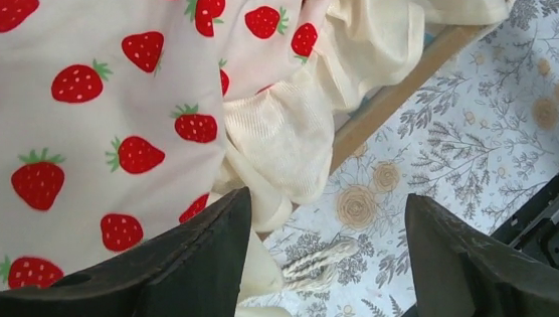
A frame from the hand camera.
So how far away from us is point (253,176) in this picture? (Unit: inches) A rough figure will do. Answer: I'd estimate 8 in.
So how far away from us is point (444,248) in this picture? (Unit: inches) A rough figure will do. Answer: I'd estimate 4 in.
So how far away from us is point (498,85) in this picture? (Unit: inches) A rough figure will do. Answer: I'd estimate 18 in.
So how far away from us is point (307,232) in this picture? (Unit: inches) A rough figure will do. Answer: I'd estimate 15 in.
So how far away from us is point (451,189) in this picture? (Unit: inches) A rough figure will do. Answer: I'd estimate 17 in.
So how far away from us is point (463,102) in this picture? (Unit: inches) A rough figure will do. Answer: I'd estimate 17 in.
